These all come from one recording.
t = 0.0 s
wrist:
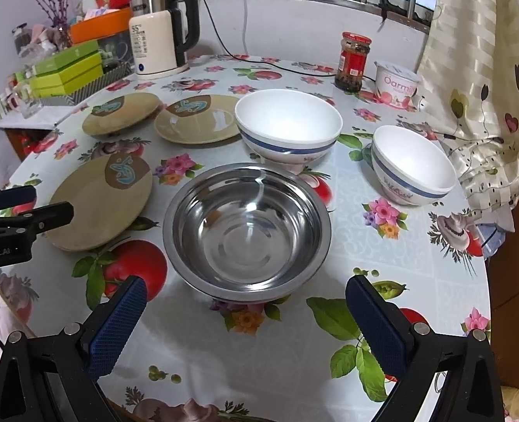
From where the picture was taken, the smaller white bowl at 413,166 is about 25.8 cm away.
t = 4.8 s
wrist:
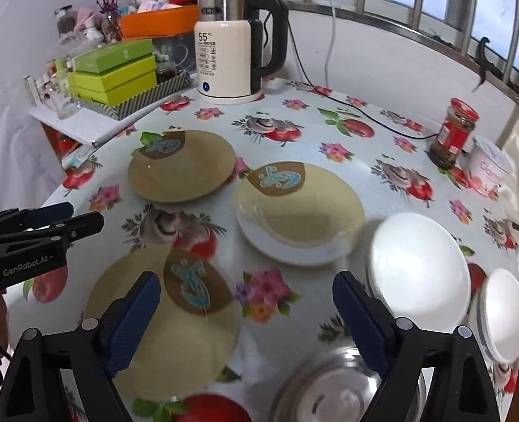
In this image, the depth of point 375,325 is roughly 7.3 cm.
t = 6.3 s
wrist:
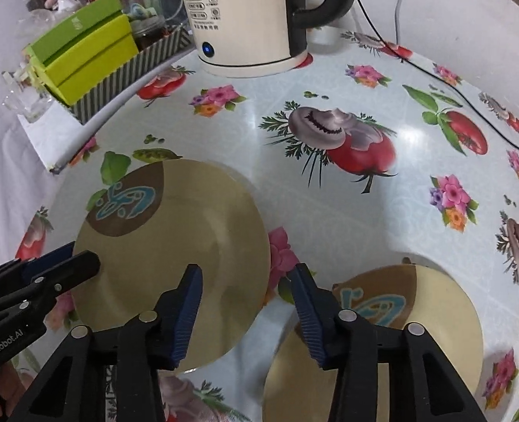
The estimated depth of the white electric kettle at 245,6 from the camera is 16.6 cm.
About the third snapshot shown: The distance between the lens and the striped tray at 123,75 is 26.0 cm.
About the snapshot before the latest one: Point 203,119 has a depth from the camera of 41.2 cm.
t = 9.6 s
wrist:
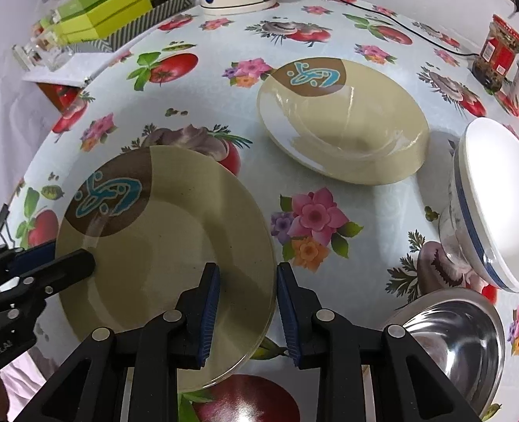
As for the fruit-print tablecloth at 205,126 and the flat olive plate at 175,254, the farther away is the fruit-print tablecloth.
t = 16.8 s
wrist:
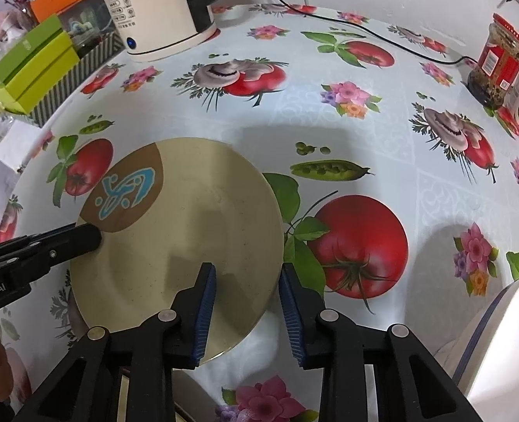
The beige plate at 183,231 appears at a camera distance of 14.2 cm.
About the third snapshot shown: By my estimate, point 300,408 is 9.8 cm from the camera.
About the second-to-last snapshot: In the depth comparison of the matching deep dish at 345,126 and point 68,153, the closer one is the matching deep dish at 345,126.
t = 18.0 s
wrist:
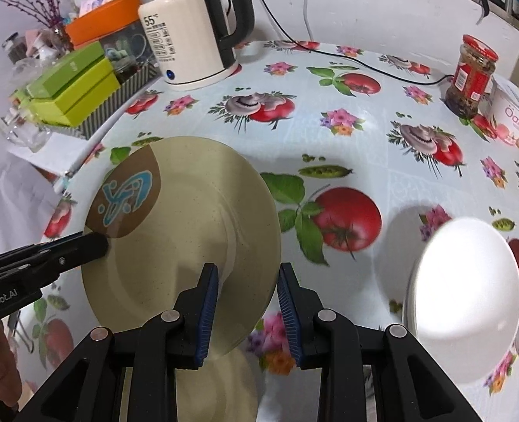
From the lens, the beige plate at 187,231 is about 14.1 cm away.
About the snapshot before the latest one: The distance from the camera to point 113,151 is 19.0 cm.
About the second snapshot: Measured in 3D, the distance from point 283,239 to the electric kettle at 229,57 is 35.3 cm.
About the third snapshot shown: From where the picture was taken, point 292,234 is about 15.6 cm away.
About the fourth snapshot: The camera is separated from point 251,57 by 23.7 cm.
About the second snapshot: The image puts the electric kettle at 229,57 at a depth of 38.0 cm.
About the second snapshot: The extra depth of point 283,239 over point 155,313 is 5.9 cm.
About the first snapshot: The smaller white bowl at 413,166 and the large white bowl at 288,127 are 16.8 cm apart.
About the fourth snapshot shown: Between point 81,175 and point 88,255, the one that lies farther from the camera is point 81,175.
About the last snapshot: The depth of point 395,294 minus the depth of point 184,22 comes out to -9.1 cm.
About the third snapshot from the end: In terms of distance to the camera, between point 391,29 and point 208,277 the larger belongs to point 391,29.
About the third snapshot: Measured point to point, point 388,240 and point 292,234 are 6.8 cm apart.
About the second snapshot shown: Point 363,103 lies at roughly 50.4 cm from the camera.
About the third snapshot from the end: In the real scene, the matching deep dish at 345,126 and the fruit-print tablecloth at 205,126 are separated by 12.0 cm, point to point.
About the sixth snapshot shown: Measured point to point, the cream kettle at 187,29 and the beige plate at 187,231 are 32.0 cm apart.
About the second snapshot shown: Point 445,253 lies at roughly 17.3 cm from the camera.
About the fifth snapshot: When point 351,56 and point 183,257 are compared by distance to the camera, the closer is point 183,257.
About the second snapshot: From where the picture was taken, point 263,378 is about 16.5 cm away.
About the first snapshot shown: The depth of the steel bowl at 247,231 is 21.8 cm.
